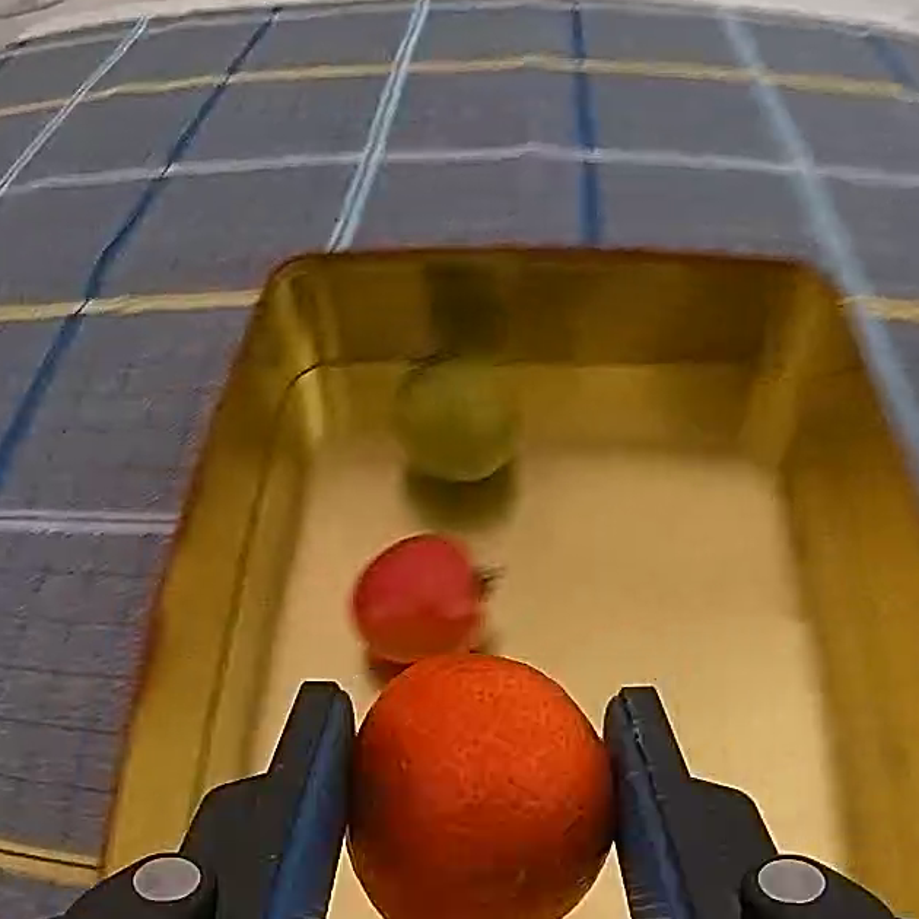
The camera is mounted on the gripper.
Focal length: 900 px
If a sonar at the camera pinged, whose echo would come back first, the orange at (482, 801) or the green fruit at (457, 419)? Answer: the orange
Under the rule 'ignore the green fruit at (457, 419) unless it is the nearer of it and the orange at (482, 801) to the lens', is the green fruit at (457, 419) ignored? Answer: yes
